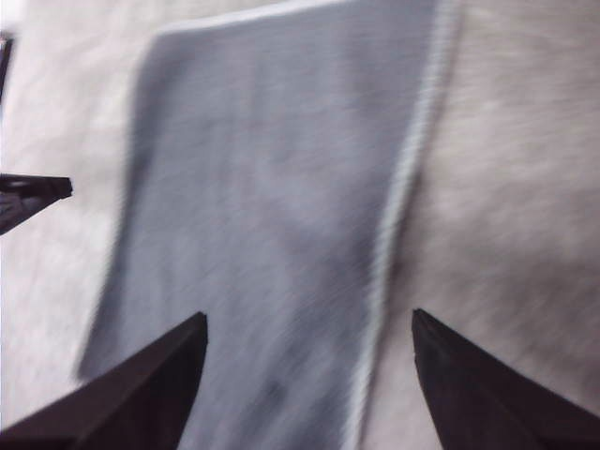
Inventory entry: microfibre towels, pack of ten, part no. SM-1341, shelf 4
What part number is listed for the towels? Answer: SM-1341
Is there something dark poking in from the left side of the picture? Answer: Yes, a dark, pointed object comes in from the left edge.
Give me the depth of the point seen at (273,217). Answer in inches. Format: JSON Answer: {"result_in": 8.2}
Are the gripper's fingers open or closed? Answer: Open
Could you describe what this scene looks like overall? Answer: A blue-grey piece of fabric with a paler edge lies across a mottled, greyish-beige surface. Two dark gripper fingers reach in from the bottom, and another dark, pointed object pokes in from the left. The picture is rather blurry.
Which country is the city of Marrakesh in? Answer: Morocco
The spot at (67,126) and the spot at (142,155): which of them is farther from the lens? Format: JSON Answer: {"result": "spot at (67,126)"}
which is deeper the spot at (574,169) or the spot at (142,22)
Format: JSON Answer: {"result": "spot at (142,22)"}
